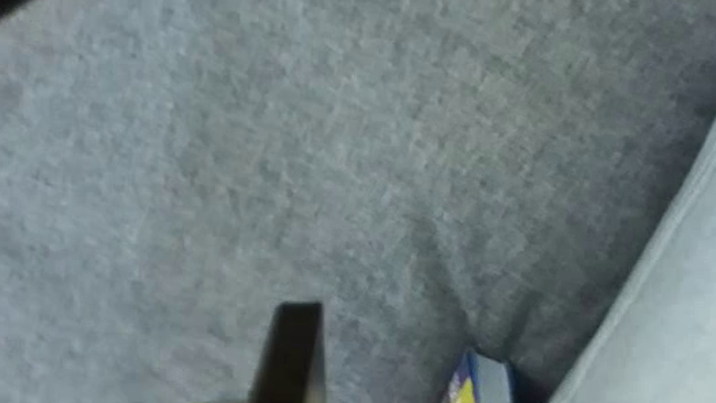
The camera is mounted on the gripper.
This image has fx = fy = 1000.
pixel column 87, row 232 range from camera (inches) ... 35.1
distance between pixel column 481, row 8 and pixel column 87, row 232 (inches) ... 15.9
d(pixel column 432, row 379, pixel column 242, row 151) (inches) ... 9.7
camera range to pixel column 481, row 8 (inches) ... 28.2
